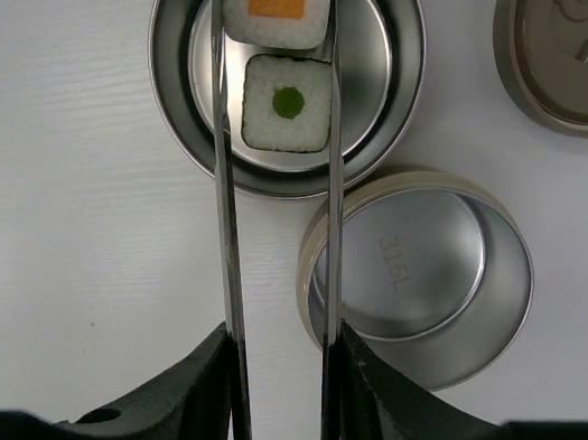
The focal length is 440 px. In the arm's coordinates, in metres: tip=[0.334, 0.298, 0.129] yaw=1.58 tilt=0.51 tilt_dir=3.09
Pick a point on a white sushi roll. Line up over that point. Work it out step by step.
White sushi roll: at (266, 22)
Spot straight below the gripper: (278, 238)
Gap right in the image ≈ -0.006 m
Gap up in the image ≈ 0.101 m
Image right, in the arm's axes = (cos(yaw), sin(yaw)) = (cos(1.58), sin(1.58)) = (-0.009, 1.000)
Image up, in the arm's axes = (-sin(yaw), cos(yaw)) = (-1.000, -0.009)
Move = gap right * image right + gap up * image up = -0.006 * (-0.009, 1.000) + 0.101 * (-1.000, -0.009) = (-0.101, -0.007) m
New position = tip + move = (0.334, 0.298) + (-0.101, -0.007) = (0.233, 0.291) m
Length of the move = sqrt((-0.101)^2 + (-0.007)^2) = 0.101 m
Lined up before moving (within 0.02 m)? 0.101 >= 0.02, so no
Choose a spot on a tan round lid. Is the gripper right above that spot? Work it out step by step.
Tan round lid: at (575, 58)
Spot straight below the gripper: (278, 238)
Gap right in the image ≈ 0.145 m
Gap up in the image ≈ 0.096 m
Image right, in the arm's axes = (cos(yaw), sin(yaw)) = (cos(1.58), sin(1.58)) = (-0.009, 1.000)
Image up, in the arm's axes = (-sin(yaw), cos(yaw)) = (-1.000, -0.009)
Move = gap right * image right + gap up * image up = 0.145 * (-0.009, 1.000) + 0.096 * (-1.000, -0.009) = (-0.097, 0.144) m
New position = tip + move = (0.334, 0.298) + (-0.097, 0.144) = (0.237, 0.442) m
Length of the move = sqrt((-0.097)^2 + 0.144^2) = 0.174 m
Lined up (within 0.02 m)? 0.174 >= 0.02, so no
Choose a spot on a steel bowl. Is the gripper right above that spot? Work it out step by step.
Steel bowl: at (437, 269)
Spot straight below the gripper: (278, 238)
Gap right in the image ≈ 0.092 m
Gap up in the image ≈ -0.016 m
Image right, in the arm's axes = (cos(yaw), sin(yaw)) = (cos(1.58), sin(1.58)) = (-0.009, 1.000)
Image up, in the arm's axes = (-sin(yaw), cos(yaw)) = (-1.000, -0.009)
Move = gap right * image right + gap up * image up = 0.092 * (-0.009, 1.000) + (-0.016) * (-1.000, -0.009) = (0.015, 0.092) m
New position = tip + move = (0.334, 0.298) + (0.015, 0.092) = (0.349, 0.390) m
Length of the move = sqrt(0.015^2 + 0.092^2) = 0.093 m
Lined up (within 0.02 m)? 0.093 >= 0.02, so no
